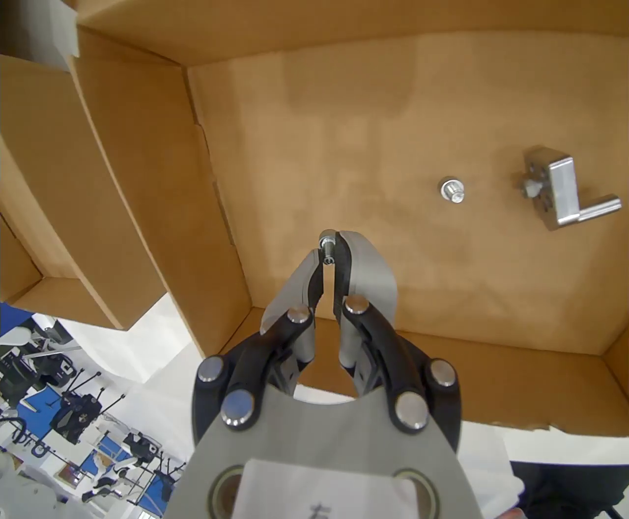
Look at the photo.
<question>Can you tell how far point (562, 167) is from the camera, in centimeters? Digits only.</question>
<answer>10.3</answer>
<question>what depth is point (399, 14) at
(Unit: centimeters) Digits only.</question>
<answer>9.5</answer>
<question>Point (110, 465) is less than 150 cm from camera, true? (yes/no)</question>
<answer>no</answer>
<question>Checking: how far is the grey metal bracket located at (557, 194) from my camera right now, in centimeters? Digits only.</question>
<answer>10.8</answer>
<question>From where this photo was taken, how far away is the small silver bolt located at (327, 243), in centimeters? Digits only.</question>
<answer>12.3</answer>
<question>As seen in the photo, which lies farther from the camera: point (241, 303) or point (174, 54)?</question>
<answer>point (241, 303)</answer>
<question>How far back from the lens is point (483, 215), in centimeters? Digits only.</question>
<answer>14.2</answer>
